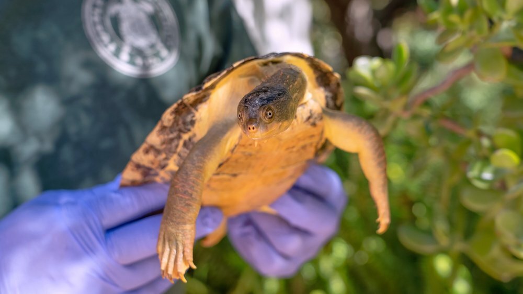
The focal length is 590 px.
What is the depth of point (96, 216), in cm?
42.3
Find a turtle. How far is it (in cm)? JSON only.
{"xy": [248, 146], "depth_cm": 37.6}
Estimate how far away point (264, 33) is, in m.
0.630
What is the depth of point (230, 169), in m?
0.397
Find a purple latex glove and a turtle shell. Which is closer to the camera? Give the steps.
Purple latex glove: pixel (292, 224), depth: about 55.8 cm
Turtle shell: pixel (248, 156), depth: about 38.5 cm
Depths: 38.5 < 55.8
Closer: turtle shell
